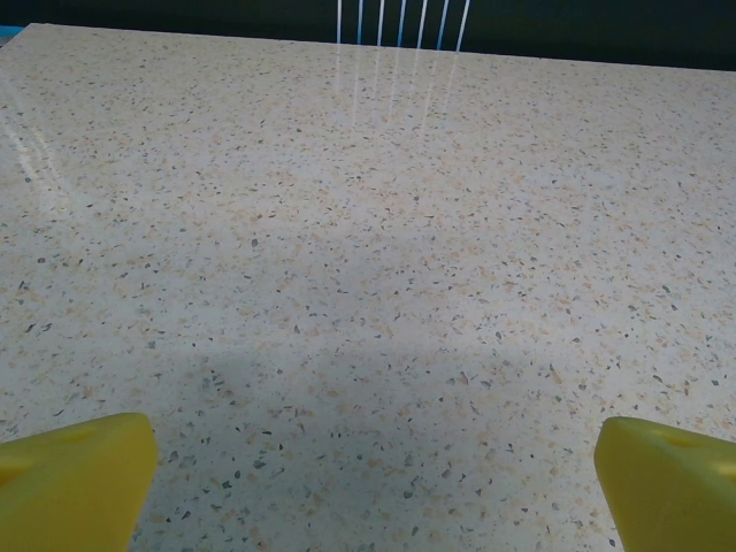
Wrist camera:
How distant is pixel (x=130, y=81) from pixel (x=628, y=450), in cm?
roughly 37.2 cm
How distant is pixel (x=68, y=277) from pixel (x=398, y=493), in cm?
roughly 17.5 cm
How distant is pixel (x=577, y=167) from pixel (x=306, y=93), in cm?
roughly 19.8 cm
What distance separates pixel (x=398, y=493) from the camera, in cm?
roughly 15.6 cm
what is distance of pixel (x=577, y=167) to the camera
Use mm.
roughly 293 mm
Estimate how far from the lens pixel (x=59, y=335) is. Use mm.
roughly 186 mm
